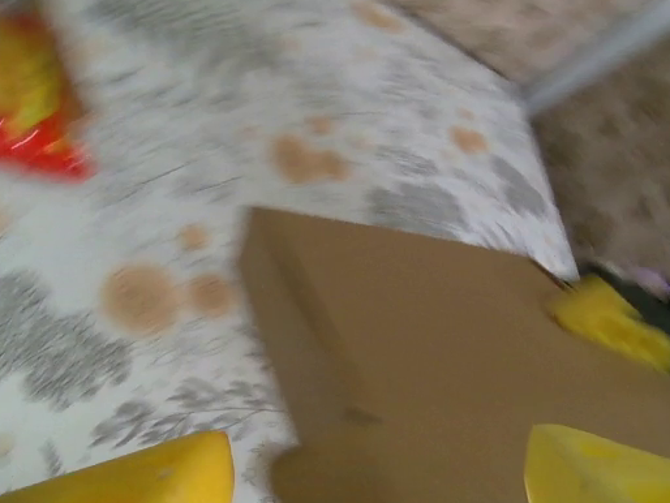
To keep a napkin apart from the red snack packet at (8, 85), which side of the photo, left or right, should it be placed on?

Right.

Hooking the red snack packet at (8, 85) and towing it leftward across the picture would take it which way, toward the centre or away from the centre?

Away from the centre.

